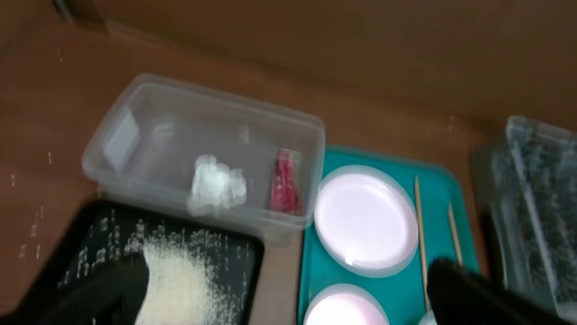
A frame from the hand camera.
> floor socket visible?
no
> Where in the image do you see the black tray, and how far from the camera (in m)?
(81,253), 0.410 metres
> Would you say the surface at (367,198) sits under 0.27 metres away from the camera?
no
